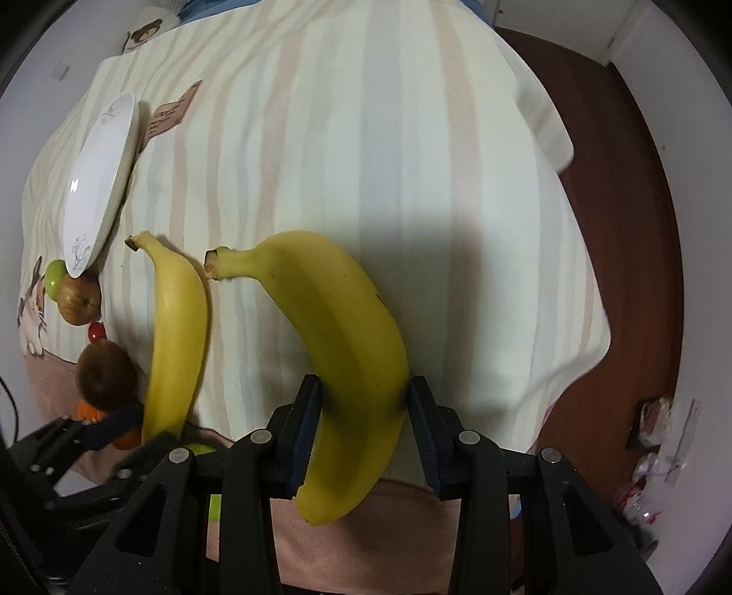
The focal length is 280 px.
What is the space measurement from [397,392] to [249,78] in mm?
190

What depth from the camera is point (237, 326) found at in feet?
0.457

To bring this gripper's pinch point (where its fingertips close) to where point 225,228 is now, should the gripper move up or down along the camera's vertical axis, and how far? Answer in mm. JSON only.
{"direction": "up", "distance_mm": 80}

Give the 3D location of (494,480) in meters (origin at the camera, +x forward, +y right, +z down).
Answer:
(0.055, 0.031, 0.041)

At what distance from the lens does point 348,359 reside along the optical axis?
0.310 ft

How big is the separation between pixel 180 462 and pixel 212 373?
99 millimetres

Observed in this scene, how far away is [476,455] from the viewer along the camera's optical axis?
65 mm

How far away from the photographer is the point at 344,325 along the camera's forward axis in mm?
94

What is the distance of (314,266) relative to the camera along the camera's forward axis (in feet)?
0.317

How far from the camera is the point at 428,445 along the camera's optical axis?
0.076 metres

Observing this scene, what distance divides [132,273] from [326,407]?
0.159 metres

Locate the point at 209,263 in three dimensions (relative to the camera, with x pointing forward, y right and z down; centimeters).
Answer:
(12.0, -7.4, -2.2)

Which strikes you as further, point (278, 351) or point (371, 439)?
point (278, 351)

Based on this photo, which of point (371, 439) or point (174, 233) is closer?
point (371, 439)

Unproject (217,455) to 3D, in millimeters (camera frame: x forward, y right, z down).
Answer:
(66, -43, 42)

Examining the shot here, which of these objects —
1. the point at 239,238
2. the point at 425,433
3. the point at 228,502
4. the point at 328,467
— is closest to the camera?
the point at 228,502

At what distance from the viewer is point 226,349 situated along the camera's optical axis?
0.143 metres

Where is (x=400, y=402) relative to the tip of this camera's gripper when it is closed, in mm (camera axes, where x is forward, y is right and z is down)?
(-28, 12, -2)

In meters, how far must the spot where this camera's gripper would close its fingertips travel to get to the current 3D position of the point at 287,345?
0.043

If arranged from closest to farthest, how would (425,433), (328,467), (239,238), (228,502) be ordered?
1. (228,502)
2. (425,433)
3. (328,467)
4. (239,238)

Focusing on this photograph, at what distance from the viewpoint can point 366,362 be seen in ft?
0.308

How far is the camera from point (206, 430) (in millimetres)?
152

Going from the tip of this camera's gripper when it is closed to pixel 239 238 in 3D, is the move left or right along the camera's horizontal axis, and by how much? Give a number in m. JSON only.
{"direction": "left", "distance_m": 0.066}

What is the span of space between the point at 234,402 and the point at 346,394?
89 millimetres

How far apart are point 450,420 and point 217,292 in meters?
0.128

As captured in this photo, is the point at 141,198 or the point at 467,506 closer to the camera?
the point at 467,506

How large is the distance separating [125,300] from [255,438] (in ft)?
0.525
